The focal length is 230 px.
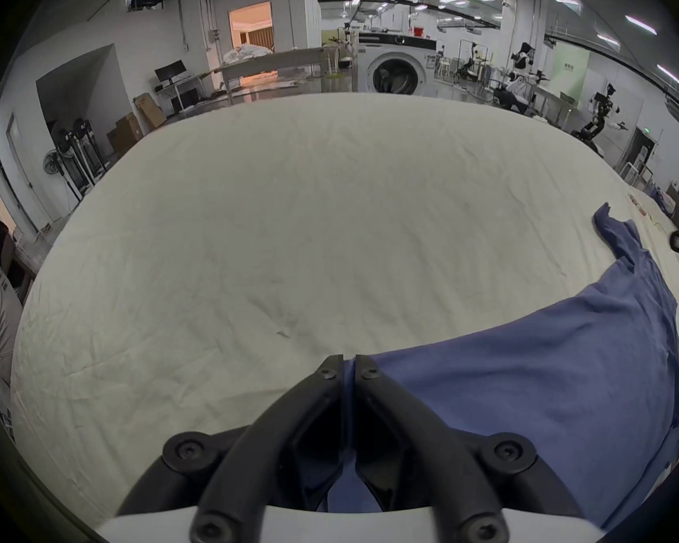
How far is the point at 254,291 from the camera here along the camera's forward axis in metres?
0.178

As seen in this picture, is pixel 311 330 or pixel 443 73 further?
pixel 443 73

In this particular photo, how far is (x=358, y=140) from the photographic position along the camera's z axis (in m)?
0.327

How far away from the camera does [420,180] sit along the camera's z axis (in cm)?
25.7

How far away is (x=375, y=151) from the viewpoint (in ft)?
0.999

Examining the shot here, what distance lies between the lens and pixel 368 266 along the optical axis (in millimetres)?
188

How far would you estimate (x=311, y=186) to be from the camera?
255 millimetres

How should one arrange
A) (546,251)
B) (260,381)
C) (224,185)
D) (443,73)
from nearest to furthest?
1. (260,381)
2. (546,251)
3. (224,185)
4. (443,73)

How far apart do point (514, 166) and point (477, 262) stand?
278mm

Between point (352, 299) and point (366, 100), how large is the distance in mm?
589

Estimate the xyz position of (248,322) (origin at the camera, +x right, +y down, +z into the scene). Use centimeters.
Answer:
(-7.0, 3.9, 16.3)

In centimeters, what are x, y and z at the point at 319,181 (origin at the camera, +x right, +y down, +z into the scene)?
(-2.5, -11.0, 26.1)

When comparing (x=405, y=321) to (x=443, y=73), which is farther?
(x=443, y=73)

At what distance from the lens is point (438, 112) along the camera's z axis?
44.6 centimetres

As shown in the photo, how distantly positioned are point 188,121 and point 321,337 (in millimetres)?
843

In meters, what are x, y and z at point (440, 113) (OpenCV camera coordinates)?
(0.255, -0.402, 0.442)

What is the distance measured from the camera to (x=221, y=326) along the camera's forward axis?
161 mm

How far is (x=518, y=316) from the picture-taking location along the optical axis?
0.499ft

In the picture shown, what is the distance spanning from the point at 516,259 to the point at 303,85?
4.848m

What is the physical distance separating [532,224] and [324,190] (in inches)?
10.40

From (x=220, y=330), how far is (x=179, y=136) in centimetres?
61.6

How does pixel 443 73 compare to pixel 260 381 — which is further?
pixel 443 73

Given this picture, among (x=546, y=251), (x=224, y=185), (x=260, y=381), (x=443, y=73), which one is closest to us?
(x=260, y=381)
